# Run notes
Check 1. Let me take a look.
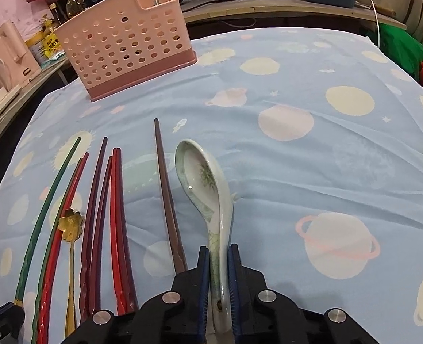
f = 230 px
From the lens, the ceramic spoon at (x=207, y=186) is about 14.1 cm away.
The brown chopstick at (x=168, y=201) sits 15.3 cm from the camera.
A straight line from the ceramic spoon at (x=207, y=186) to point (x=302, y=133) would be 9.0 cm long.
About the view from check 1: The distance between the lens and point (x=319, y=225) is 11.9 cm.
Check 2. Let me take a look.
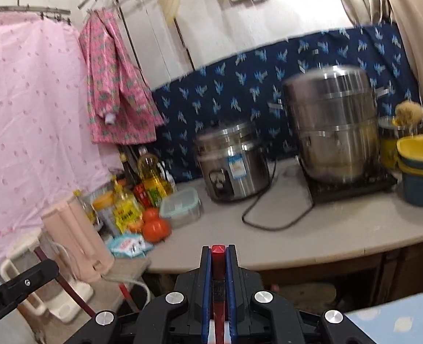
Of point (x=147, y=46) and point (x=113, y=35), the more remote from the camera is point (x=147, y=46).
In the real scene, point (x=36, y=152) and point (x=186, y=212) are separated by 63.3 cm, point to point.
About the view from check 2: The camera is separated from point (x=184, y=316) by 6.7 cm.
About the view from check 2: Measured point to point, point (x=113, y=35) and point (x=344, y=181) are 112.8 cm apart.
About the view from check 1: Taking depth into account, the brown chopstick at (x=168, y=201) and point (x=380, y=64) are 34.4 cm apart.
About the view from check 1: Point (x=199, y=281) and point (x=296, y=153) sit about 11.5 cm from each other.
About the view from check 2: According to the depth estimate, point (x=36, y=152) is 67.7 cm from the camera.
